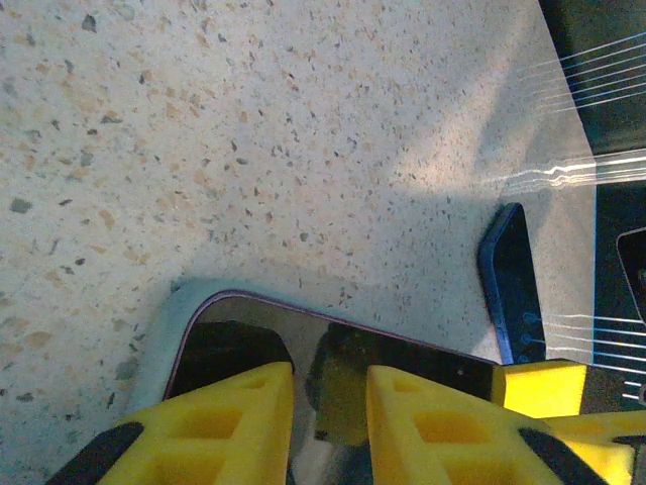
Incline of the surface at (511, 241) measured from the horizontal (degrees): 2
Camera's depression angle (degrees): 42
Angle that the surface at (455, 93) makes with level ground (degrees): 0
